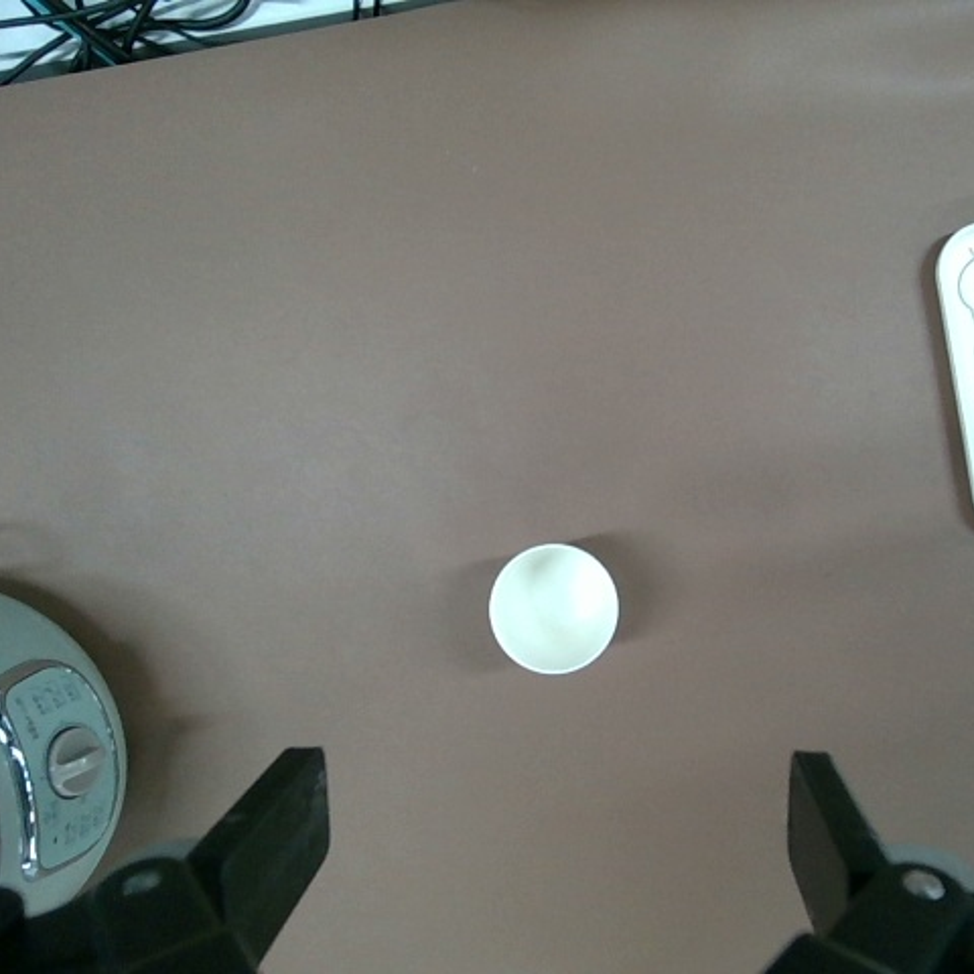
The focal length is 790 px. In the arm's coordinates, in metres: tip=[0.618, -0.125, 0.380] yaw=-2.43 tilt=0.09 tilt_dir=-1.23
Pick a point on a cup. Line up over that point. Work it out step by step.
Cup: pixel (552, 605)
Going straight down, the gripper lands at: (576, 586)
Offset right in the image ~ -0.017 m
Offset up in the image ~ -0.015 m
Image right, in the arm's axes = (cos(yaw), sin(yaw)) = (cos(-2.43), sin(-2.43)) = (-0.757, -0.653)
Image up, in the arm's axes = (-sin(yaw), cos(yaw)) = (0.653, -0.757)
Move = offset right * image right + offset up * image up = -0.017 * (-0.757, -0.653) + (-0.015) * (0.653, -0.757) = (0.003, 0.022) m
New position = tip + move = (0.618, -0.125) + (0.003, 0.022) = (0.621, -0.103) m
Distance to move = sqrt(0.003**2 + 0.022**2) = 0.022 m
Lined up to begin with (within 0.02 m)? 0.022 >= 0.02, so no
